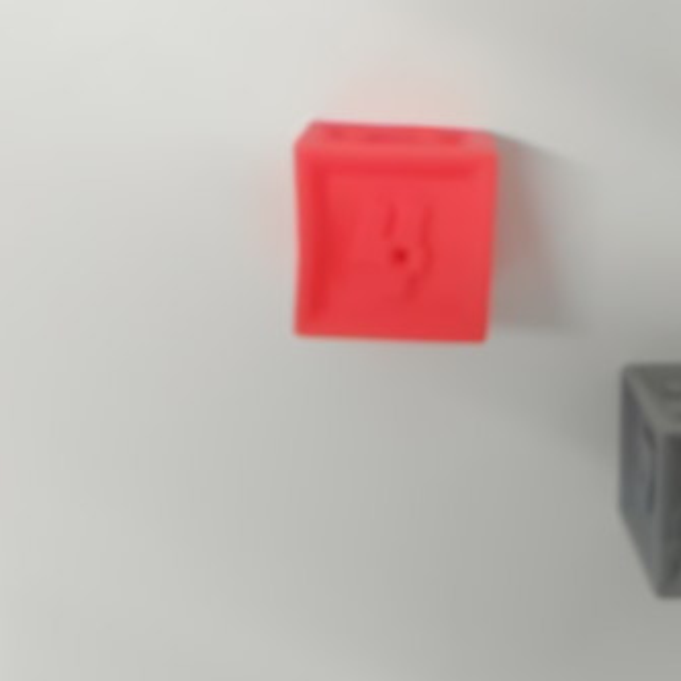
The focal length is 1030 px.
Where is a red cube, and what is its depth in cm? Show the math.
Position in the image: (397, 199)
Edges: (299, 227), (491, 237)
Apparent size = sqrt((491 - 299)^2 + (237 - 227)^2) = 192 px
True size ≈ 5.2 cm
Distance = focal length * true size / apparent size = 1030 * 5.2 / 192 = 27.9 cm
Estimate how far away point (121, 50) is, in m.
0.313
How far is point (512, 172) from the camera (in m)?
0.323
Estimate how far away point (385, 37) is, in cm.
31.1
